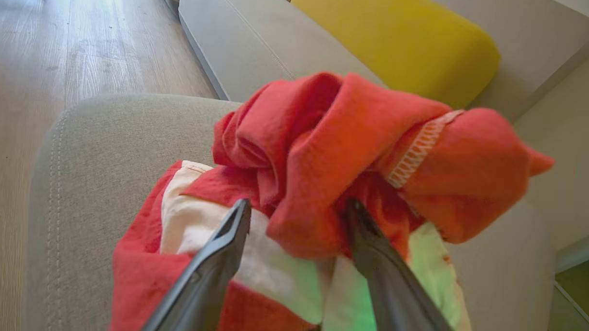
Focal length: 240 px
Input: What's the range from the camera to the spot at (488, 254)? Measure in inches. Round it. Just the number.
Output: 13
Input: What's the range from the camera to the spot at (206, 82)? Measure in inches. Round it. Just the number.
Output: 40
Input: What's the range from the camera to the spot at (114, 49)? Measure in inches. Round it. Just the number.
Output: 36
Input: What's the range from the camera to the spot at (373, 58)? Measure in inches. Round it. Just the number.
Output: 38
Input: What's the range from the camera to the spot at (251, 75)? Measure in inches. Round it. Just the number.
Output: 26
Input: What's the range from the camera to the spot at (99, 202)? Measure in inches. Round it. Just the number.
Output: 7
